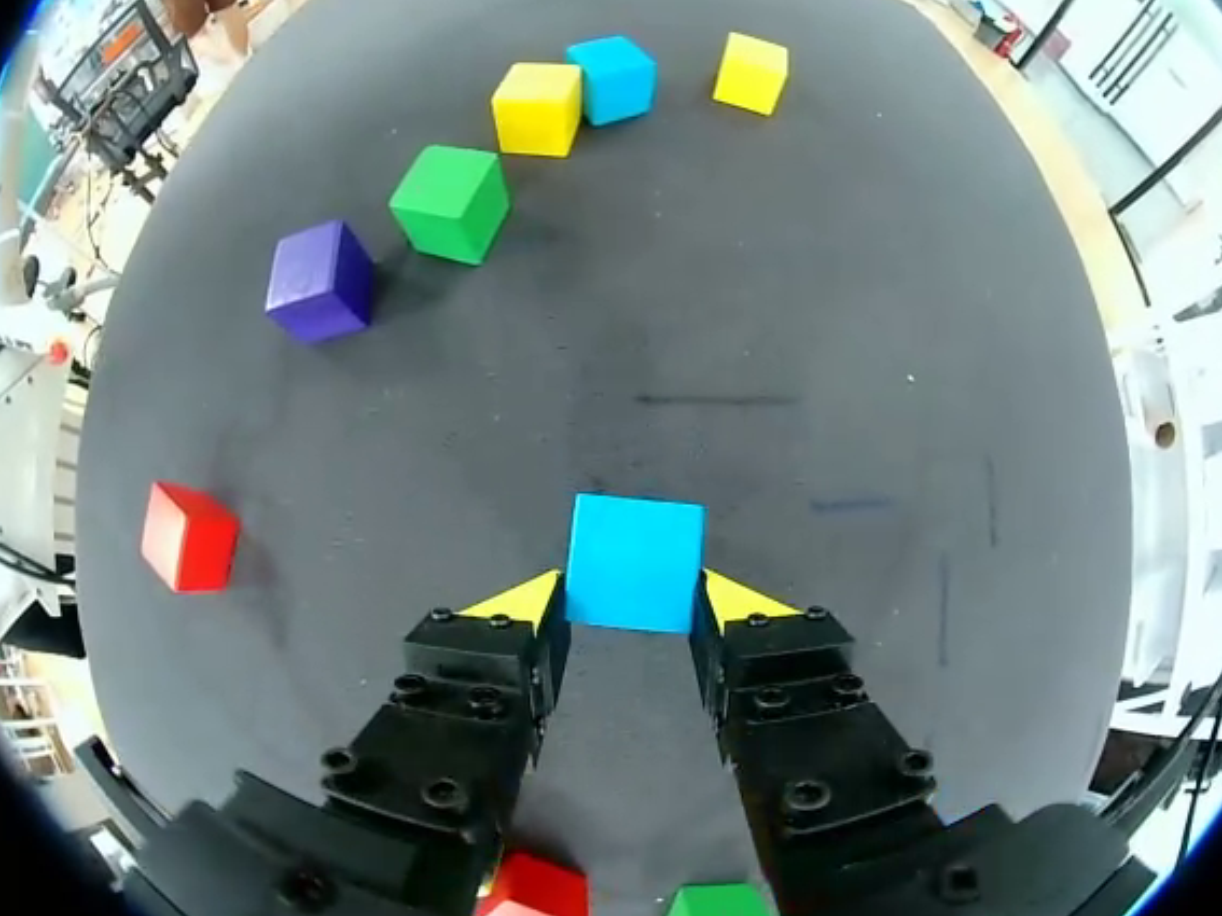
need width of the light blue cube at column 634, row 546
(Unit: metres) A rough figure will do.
0.03 metres

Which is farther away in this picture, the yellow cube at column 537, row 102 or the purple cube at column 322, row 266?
the yellow cube

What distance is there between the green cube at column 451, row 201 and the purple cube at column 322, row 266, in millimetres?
48 millimetres

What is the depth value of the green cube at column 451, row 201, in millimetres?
125 millimetres

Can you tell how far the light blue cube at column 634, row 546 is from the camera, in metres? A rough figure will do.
0.10 metres

